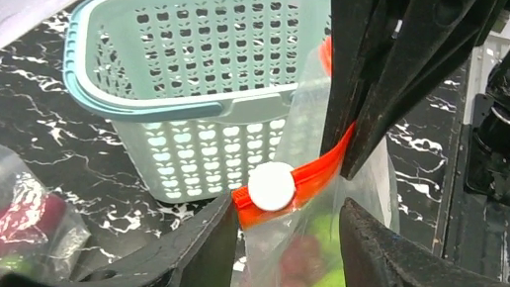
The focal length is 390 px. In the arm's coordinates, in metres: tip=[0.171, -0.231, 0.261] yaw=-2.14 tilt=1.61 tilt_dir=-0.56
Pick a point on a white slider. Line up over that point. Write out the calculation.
White slider: pixel (272, 186)
Where the gripper would land: (286, 207)
Offset right in the image ≈ -0.006 m
Offset up in the image ≈ -0.011 m (measured parallel to the ground, though from here the point appears above the landing spot)
Image right, in the arm's axes = (cos(yaw), sin(yaw)) = (cos(-2.14), sin(-2.14)) = (-0.539, -0.842)
Image up, in the arm's axes = (-sin(yaw), cos(yaw)) = (0.842, -0.539)
Move = offset right · image right + offset up · image up = -0.006 · (-0.539, -0.842) + (-0.011) · (0.842, -0.539) = (-0.006, 0.011) m
Goal = tip + move = (0.171, -0.231) + (-0.006, 0.011) = (0.165, -0.220) m
Length of the move = √((-0.006)² + 0.011²) = 0.013 m
Already lined up (within 0.02 m)? 0.013 < 0.02, so yes
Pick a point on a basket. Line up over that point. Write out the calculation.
Basket: pixel (180, 86)
Where the gripper would land: (286, 207)
Offset right in the image ≈ -0.131 m
Offset up in the image ≈ 0.321 m
Image right, in the arm's axes = (cos(yaw), sin(yaw)) = (cos(-2.14), sin(-2.14)) = (-0.539, -0.842)
Image up, in the arm's axes = (-sin(yaw), cos(yaw)) = (0.842, -0.539)
Move = offset right · image right + offset up · image up = -0.131 · (-0.539, -0.842) + 0.321 · (0.842, -0.539) = (0.341, -0.063) m
Goal = tip + move = (0.171, -0.231) + (0.341, -0.063) = (0.512, -0.294) m
Length of the move = √(0.341² + (-0.063)²) = 0.347 m
Already lined up (within 0.02 m)? 0.347 ≥ 0.02, so no
